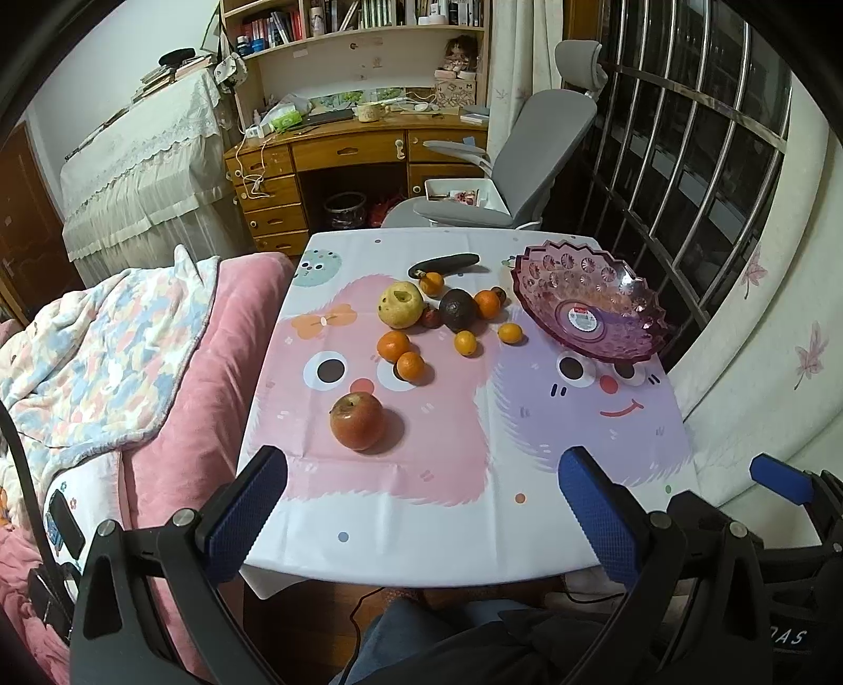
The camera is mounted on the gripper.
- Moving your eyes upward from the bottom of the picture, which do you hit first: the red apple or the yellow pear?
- The red apple.
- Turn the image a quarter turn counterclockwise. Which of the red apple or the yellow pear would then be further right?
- The red apple.
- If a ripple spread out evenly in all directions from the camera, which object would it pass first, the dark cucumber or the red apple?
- The red apple.
